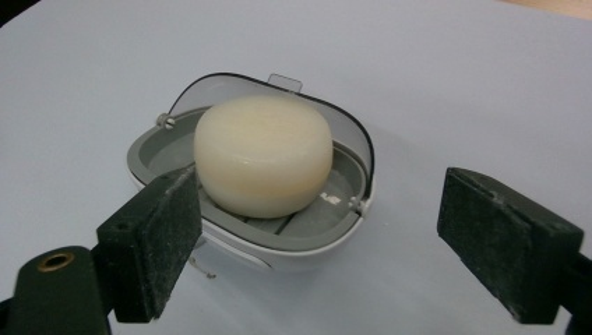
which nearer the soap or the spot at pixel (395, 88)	The soap.
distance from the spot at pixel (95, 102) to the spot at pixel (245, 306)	0.228 m.
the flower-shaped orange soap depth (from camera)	Flower-shaped orange soap not found.
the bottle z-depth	No bottle in view.
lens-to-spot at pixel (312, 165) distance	0.135 m.
